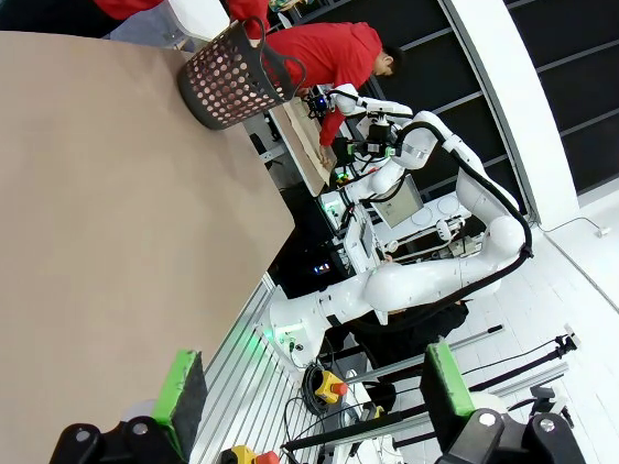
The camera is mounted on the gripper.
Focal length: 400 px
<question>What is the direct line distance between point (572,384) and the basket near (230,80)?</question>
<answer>It comes to 3.003 m.</answer>
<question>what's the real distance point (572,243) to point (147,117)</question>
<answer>They're about 4.534 m apart.</answer>
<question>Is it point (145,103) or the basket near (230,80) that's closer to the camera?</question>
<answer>Point (145,103) is closer.</answer>
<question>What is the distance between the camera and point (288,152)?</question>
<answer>2.109 m from the camera.</answer>
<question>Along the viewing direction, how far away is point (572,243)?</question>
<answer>Maybe 3.824 m.</answer>
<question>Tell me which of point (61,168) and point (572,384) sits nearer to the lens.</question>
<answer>Point (61,168), it seems.</answer>
